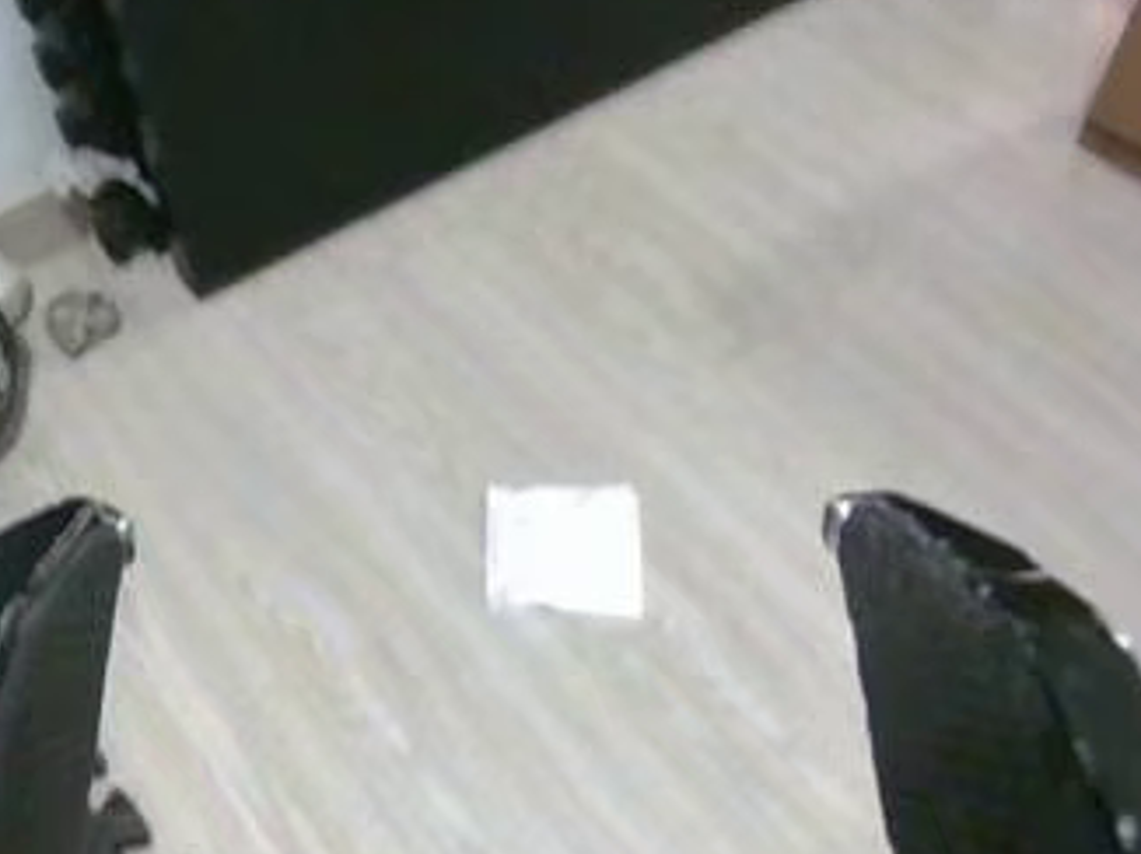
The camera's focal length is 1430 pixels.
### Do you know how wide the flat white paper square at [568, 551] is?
The true width of the flat white paper square at [568, 551] is 10.1cm.

